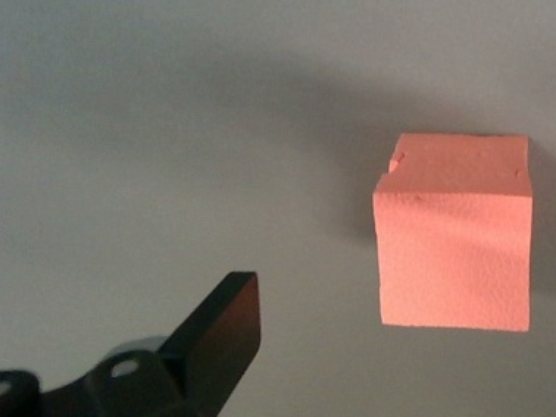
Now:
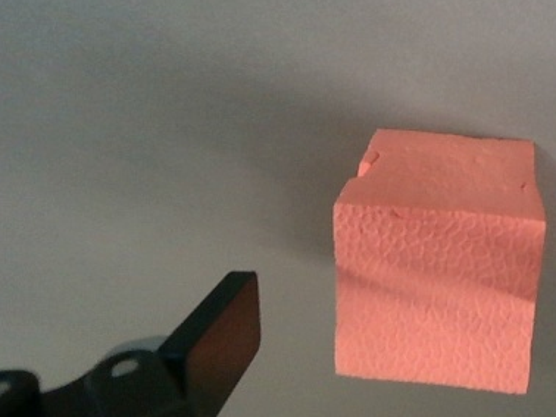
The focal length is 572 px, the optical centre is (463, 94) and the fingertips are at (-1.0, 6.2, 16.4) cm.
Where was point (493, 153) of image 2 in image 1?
[494, 147]
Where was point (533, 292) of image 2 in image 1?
[527, 252]
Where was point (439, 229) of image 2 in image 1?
[452, 208]
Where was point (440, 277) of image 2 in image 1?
[456, 244]
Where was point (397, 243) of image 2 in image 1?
[422, 220]
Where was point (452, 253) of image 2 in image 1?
[464, 225]
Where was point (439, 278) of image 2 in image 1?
[455, 245]
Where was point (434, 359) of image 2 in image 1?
[456, 307]
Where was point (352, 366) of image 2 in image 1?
[394, 316]
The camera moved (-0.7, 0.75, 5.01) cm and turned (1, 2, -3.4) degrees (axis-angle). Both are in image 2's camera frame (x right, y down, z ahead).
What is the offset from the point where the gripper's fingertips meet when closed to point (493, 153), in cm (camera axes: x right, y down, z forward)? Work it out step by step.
Match in image 1: (494, 147)
Lens distortion: small
With the camera's turn undone = (494, 147) rotated by (-1, -2, 3.4) degrees = (471, 158)
Parallax in x = 471 − 493 = -22 px
Pixels from centre = 471 − 463 = 8 px
Depth = (focal length × move right − pixels from centre × move ahead) / parallax = (572 × (-0.7) − 8 × 5.01) / (-22) = (-400.4 − 40.08) / (-22) = -440.48 / (-22) = 20.0 cm
Right of the camera = (x − centre x) × depth / focal length = (493 − 463) × 20.0 / 572 = 1.0 cm
Down from the camera = (y − centre y) × depth / focal length = (153 − 94) × 20.0 / 572 = 2.1 cm
From the fingertips = (right, down, depth) − fingertips = (1.0, 2.1, 20.0) − (-1.0, 6.2, 16.4) = (2.0, -4.1, 3.6) cm
Between the fingers? no
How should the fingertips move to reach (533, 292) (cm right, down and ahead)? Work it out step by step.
Match in image 1: (527, 252)
Lens distortion: small
With the camera's turn undone = (527, 252) rotated by (-1, -2, 3.4) degrees = (497, 265)
Parallax in x = 497 − 533 = -36 px
Pixels from centre = 497 − 463 = 34 px
Depth = (focal length × move right − pixels from centre × move ahead) / parallax = (572 × (-0.7) − 34 × 5.01) / (-36) = (-400.4 − 170.34) / (-36) = -570.74 / (-36) = 15.9 cm
Right of the camera = (x − centre x) × depth / focal length = (533 − 463) × 15.9 / 572 = 1.9 cm
Down from the camera = (y − centre y) × depth / focal length = (292 − 94) × 15.9 / 572 = 5.5 cm
From the fingertips = (right, down, depth) − fingertips = (1.9, 5.5, 15.9) − (-1.0, 6.2, 16.4) = (2.9, -0.7, -0.5) cm
Between the fingers? maybe
